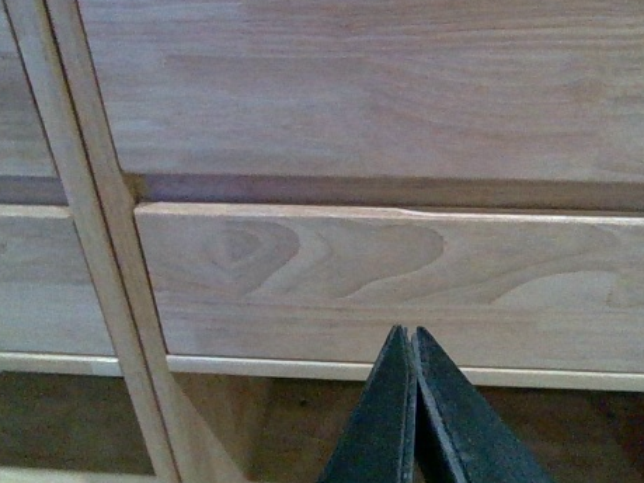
depth of the point at x=375, y=124 (inches) = 13
true distance the point at x=375, y=124 to the point at x=417, y=49 (inches) = 2
z offset the point at x=417, y=49 from the point at x=487, y=438 (inches) = 9
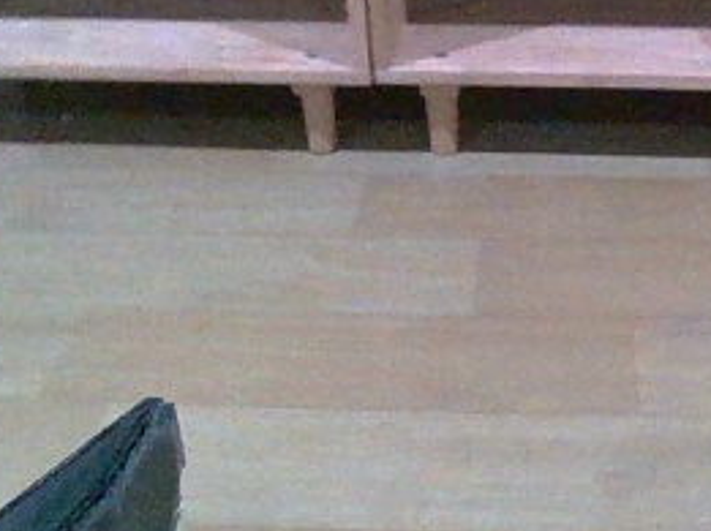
depth of the point at x=409, y=4 (inches) = 51
true distance the point at x=706, y=382 to the point at x=486, y=221 (inches) = 12
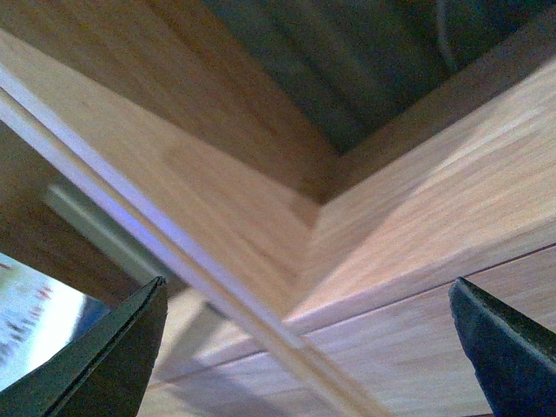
depth of the point at x=215, y=202 (inches) = 11
true distance the point at x=22, y=84 to the point at x=385, y=220 (inches) = 11
